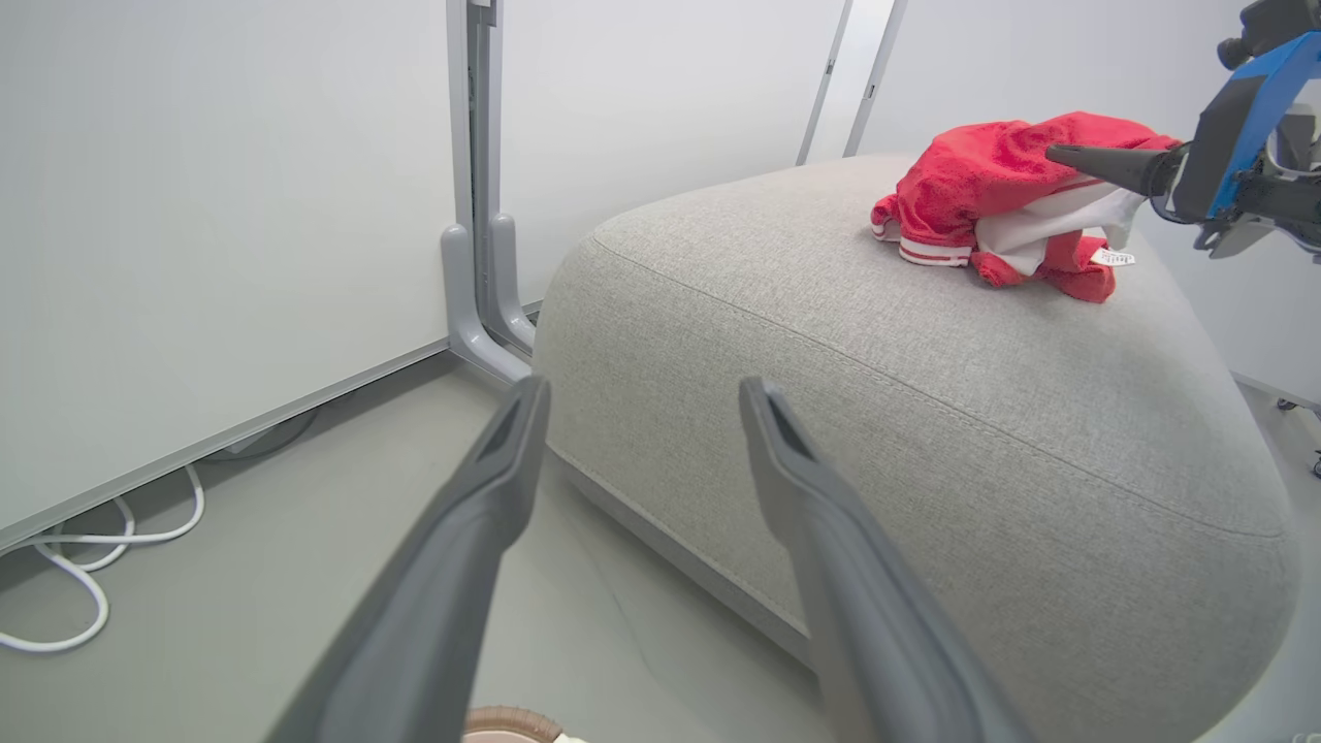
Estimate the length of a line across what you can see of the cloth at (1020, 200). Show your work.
Real span ≈ 12.1 cm
Opposite edges: (1005, 285), (1034, 125)
Apparent span = √((1034 - 1005)² + (285 - 125)²) = 163 px
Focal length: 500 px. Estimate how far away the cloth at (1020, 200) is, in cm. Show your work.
Depth = focal length · real span / apparent span = 500 · 12.1 / 163 = 37.1 cm
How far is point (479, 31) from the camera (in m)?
0.566
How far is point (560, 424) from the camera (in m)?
0.499
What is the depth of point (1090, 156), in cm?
31.2
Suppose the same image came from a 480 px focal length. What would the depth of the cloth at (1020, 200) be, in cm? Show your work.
Depth = focal length · real span / apparent span = 480 · 12.1 / 163 = 35.6 cm
